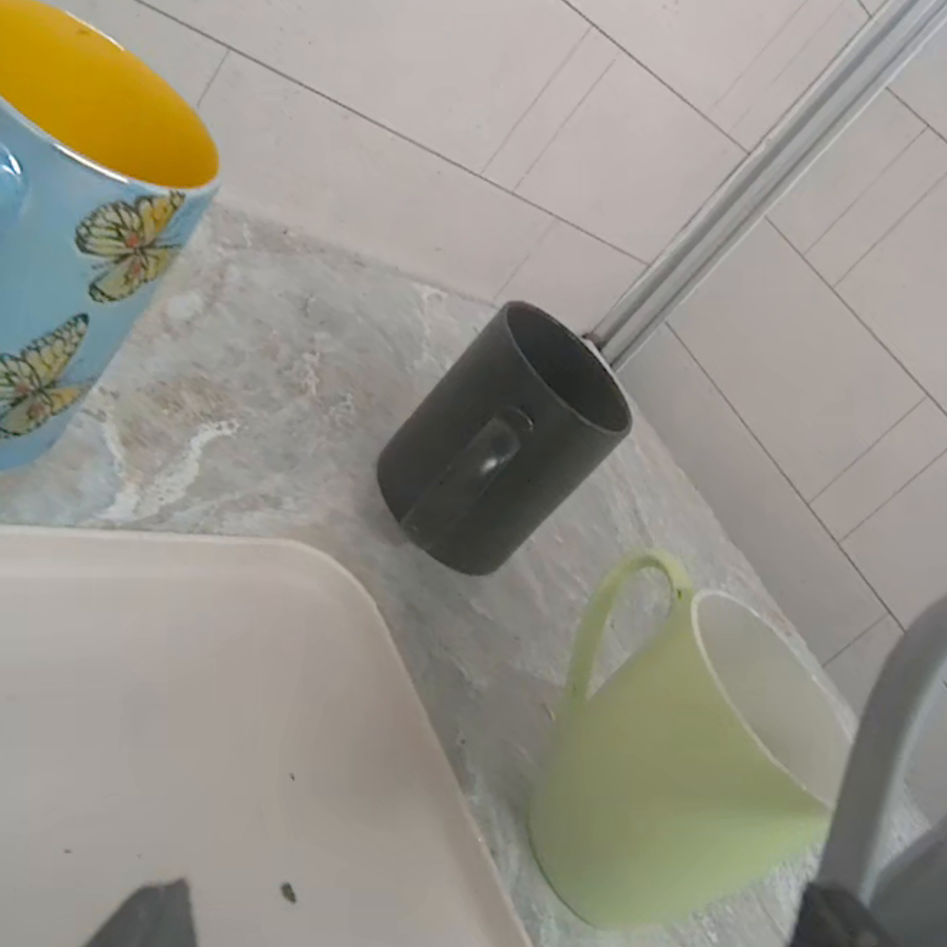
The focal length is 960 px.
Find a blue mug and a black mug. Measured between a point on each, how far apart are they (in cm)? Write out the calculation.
Blue mug: at (32, 189), depth ~ 24.6 cm
Black mug: at (521, 416), depth ~ 41.2 cm
Difference across the image ~ 14.3 cm
Depth difference = 41.2 - 24.6 = 16.6 cm
Straight-line distance = sqrt(difference across the image**2 + depth difference**2) = sqrt(14.3**2 + 16.6**2) = 21.9 cm
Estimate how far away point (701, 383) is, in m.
0.854
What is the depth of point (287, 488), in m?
0.410
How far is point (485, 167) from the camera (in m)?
0.681
